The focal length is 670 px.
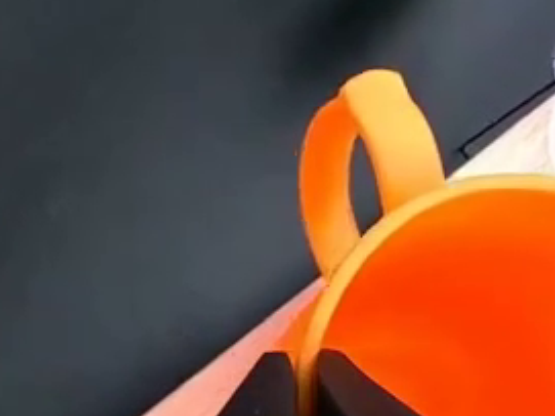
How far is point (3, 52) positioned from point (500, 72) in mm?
285

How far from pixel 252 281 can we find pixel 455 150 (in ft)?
0.475

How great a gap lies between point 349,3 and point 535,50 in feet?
0.397

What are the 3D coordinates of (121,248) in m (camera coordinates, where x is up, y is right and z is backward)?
(-0.021, -0.079, -0.330)

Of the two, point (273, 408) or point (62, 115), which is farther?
point (62, 115)

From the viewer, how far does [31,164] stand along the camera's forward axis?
0.330m

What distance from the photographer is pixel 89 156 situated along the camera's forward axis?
33.8 cm

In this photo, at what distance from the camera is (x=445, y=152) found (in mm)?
391

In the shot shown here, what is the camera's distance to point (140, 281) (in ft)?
1.074

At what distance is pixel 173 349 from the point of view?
12.68 inches

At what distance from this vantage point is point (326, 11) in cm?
39.8

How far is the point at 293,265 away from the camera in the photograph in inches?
13.77

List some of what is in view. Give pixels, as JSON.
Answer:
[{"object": "handle", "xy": [345, 138]}]

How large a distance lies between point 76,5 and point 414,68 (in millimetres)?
194

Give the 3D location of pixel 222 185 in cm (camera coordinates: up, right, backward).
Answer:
(1.1, -3.0, -35.2)

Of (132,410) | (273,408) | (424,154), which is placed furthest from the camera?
(132,410)

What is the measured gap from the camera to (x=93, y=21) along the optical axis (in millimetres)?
360

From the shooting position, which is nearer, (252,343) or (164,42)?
(252,343)
